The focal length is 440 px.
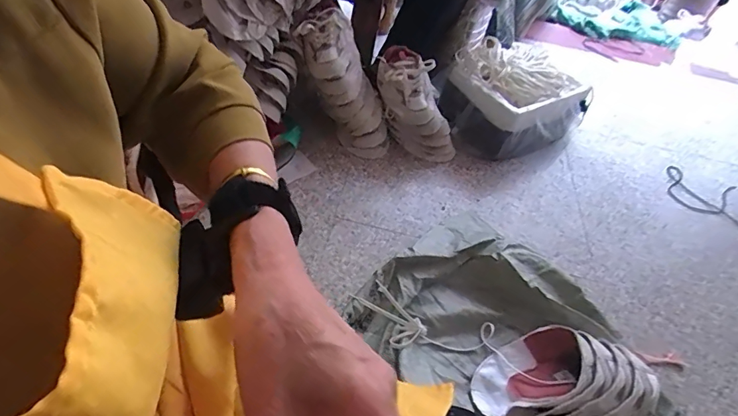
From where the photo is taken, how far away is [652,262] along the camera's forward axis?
88.8 centimetres

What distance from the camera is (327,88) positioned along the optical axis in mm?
924

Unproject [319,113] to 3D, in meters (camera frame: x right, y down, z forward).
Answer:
(-0.112, -0.213, 0.985)

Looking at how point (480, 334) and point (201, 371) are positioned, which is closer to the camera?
point (201, 371)

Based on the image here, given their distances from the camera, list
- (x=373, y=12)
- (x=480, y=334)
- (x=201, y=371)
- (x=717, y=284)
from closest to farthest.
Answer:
(x=201, y=371) → (x=480, y=334) → (x=717, y=284) → (x=373, y=12)

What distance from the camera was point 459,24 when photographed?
992 millimetres

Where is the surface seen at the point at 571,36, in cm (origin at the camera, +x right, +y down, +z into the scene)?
(61.5, -52.3, 136.3)

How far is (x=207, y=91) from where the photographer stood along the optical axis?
269mm

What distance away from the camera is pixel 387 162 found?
0.98m

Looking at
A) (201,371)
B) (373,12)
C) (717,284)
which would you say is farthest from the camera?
(373,12)

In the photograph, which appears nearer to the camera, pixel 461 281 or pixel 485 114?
pixel 461 281

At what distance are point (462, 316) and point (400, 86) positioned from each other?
0.48 meters

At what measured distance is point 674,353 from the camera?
2.541 feet

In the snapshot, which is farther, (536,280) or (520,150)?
(520,150)

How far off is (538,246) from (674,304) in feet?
0.81

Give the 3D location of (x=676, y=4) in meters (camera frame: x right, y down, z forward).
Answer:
(1.003, -0.666, 1.486)

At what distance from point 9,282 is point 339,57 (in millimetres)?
808

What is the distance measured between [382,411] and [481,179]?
837mm

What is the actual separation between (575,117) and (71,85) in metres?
1.02

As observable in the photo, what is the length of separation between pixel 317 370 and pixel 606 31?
1.47m

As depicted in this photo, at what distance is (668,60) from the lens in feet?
4.19

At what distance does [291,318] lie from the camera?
0.659 feet

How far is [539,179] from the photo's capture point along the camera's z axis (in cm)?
99.4
